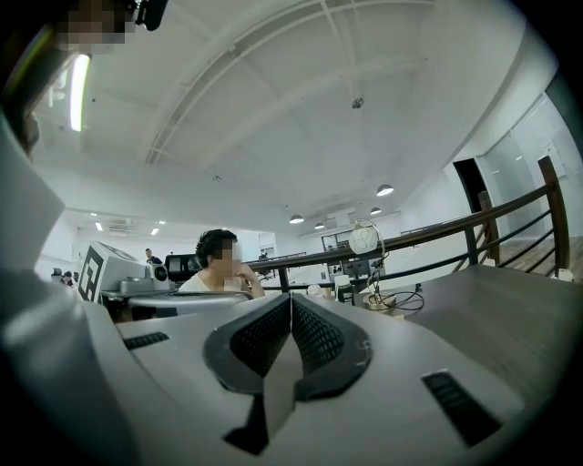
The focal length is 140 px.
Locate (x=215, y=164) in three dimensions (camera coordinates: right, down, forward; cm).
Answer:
(-193.8, -166.3, 307.8)

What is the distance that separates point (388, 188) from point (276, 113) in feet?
11.638

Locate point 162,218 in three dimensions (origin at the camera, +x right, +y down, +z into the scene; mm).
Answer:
(-3932, -315, 3304)

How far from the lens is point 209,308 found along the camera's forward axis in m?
0.081

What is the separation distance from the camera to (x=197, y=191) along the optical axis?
138.80 inches

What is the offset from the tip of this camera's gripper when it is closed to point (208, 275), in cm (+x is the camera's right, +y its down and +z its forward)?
(-42.4, 18.6, 52.6)

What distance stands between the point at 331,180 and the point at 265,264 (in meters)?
4.070

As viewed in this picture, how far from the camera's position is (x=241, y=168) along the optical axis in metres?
3.443

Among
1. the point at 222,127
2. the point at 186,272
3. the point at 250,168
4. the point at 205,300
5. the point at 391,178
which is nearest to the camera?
the point at 205,300

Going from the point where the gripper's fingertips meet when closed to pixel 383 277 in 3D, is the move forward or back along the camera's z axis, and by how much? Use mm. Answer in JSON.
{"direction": "forward", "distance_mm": 655}

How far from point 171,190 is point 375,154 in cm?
583.8

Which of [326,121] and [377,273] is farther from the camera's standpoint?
[326,121]

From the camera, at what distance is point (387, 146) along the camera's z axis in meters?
2.981

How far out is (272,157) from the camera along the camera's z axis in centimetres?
328.2

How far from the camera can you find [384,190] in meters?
3.557

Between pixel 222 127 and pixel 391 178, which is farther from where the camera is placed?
pixel 391 178

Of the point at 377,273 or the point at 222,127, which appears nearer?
the point at 377,273

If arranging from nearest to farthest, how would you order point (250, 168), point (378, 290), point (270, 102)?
point (378, 290) < point (270, 102) < point (250, 168)

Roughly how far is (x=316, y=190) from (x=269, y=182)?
5.789 feet

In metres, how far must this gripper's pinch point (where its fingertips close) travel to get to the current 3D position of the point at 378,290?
0.615

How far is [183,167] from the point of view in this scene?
108.80 inches

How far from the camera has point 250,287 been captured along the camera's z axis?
746mm

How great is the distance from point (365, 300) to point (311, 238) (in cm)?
709.5

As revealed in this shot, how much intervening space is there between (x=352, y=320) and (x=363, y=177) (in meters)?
5.196

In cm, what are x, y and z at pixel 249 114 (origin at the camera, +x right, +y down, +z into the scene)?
(-79.3, -217.0, 209.3)

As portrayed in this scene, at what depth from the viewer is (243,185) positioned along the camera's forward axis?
4.103 m

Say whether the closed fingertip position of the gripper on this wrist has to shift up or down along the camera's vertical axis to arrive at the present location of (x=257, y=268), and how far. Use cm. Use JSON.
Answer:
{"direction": "down", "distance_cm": 31.0}
